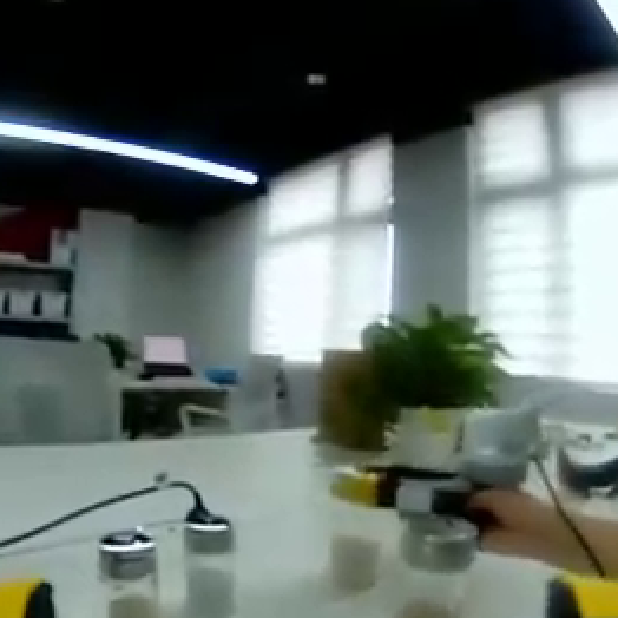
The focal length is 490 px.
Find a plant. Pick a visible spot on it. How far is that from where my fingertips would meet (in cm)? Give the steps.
Where the fingertips would meet: at (293, 557), depth ≈ 12.4 cm
Plant: at (439, 362), depth ≈ 109.1 cm
Forward = object depth - fingertip depth = 109.1 - 12.4 = 96.7 cm
Right of the fingertips ≈ 31.4 cm
Down from the fingertips ≈ -6.3 cm
Distance = √(forward² + right² + down²) = √(96.7² + 31.4² + (-6.3)²) = 101.9 cm
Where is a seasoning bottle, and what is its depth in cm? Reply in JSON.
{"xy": [439, 546], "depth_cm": 30.6}
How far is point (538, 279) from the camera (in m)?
2.496
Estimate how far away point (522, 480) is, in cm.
41.7
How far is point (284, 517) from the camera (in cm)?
70.4
